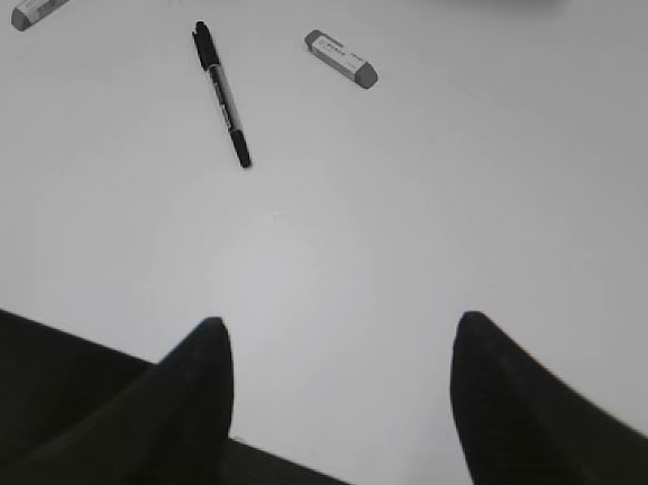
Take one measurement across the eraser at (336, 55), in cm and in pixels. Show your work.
True size ≈ 6.7 cm
Opposite edges: (306, 35), (375, 82)
Size in the image = sqrt((375 - 306)^2 + (82 - 35)^2) = 83 px
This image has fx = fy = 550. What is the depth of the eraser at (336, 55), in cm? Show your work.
Depth = focal length * true size / size in the image = 550 * 6.7 / 83 = 44.4 cm
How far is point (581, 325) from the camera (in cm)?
34.2
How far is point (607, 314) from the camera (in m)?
0.34
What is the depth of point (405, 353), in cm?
33.5
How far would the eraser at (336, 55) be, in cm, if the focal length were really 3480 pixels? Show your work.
Depth = focal length * true size / size in the image = 3480 * 6.7 / 83 = 280.9 cm
